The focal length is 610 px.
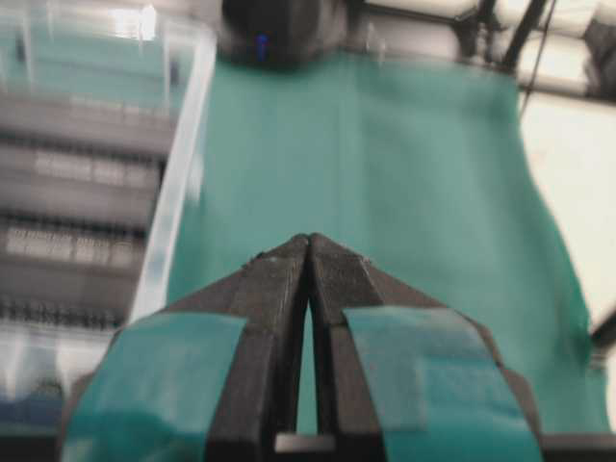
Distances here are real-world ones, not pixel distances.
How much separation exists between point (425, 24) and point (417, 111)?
15.3 cm

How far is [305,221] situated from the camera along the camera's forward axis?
0.506m

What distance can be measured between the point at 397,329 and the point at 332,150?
1.561 ft

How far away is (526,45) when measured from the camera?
2.342 ft

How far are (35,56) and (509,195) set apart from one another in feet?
1.393

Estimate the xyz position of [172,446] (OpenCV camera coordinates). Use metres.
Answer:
(-0.015, 0.026, 0.071)

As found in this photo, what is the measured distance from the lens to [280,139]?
1.839ft

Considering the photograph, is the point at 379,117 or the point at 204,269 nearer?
the point at 204,269

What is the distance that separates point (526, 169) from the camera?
0.606m

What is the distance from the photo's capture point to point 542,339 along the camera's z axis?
47.7 centimetres

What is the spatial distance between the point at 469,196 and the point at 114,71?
0.326 metres

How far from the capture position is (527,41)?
710 millimetres

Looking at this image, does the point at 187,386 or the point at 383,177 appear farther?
the point at 383,177

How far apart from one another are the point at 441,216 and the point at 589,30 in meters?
0.408

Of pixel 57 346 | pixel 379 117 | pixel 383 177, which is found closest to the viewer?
pixel 57 346

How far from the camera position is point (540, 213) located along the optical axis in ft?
1.872

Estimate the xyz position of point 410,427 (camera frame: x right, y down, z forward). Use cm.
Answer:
(1.3, 2.4, 7.3)

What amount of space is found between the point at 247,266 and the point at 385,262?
370mm

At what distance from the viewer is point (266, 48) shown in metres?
0.607

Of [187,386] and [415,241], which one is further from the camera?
[415,241]

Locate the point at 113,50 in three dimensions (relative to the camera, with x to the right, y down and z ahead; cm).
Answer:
(-13.8, -13.2, 45.8)

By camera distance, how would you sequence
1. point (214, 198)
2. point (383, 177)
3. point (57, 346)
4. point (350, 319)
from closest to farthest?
point (350, 319)
point (57, 346)
point (214, 198)
point (383, 177)

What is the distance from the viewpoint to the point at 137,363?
0.081 metres
